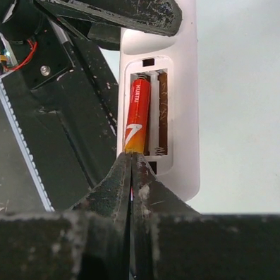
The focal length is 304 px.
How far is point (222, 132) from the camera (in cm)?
36.2
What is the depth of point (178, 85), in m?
0.154
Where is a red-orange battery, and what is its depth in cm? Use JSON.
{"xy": [137, 114], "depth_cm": 15.4}
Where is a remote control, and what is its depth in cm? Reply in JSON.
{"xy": [184, 87], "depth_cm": 15.4}
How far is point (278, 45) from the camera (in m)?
0.366
